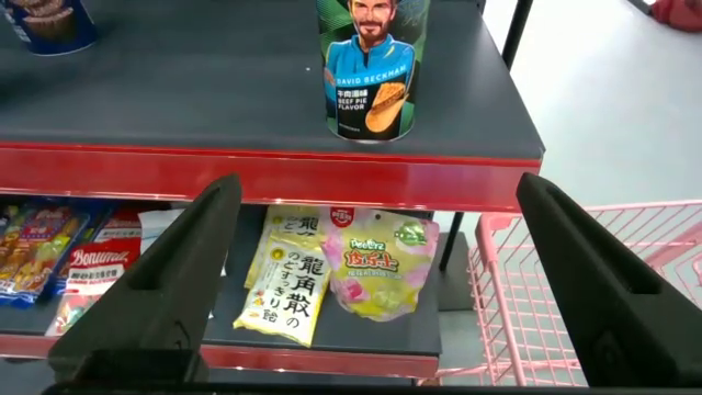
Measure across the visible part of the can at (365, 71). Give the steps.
Physical span ≈ 5.7 cm
Edges: (324, 71), (418, 71)
Apparent span = 418 - 324 = 94 px
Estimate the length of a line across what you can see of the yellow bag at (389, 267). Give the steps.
Physical span ≈ 15.3 cm
Edges: (325, 255), (427, 275)
Apparent span = √((427 - 325)² + (275 - 255)²) = 104 px
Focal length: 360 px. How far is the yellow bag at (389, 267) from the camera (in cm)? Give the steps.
Depth = focal length · physical span / apparent span = 360 · 15.3 / 104 = 53.0 cm
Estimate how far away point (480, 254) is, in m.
0.45
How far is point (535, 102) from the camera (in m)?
2.01
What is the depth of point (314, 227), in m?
0.70
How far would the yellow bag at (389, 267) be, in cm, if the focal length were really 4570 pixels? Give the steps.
Depth = focal length · physical span / apparent span = 4570 · 15.3 / 104 = 672.3 cm
